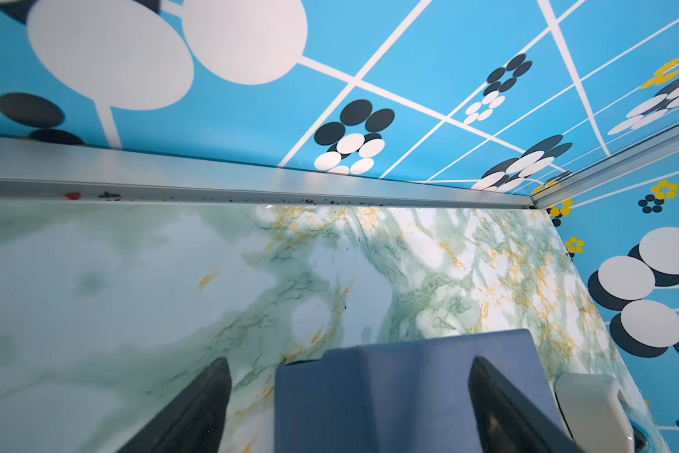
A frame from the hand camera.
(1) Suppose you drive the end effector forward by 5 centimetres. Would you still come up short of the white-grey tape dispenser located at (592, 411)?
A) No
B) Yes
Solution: B
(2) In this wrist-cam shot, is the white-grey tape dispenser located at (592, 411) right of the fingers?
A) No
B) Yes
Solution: B
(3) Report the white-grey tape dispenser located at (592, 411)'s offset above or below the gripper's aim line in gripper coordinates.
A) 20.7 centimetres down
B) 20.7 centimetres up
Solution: A
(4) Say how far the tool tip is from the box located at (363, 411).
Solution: 1.2 centimetres
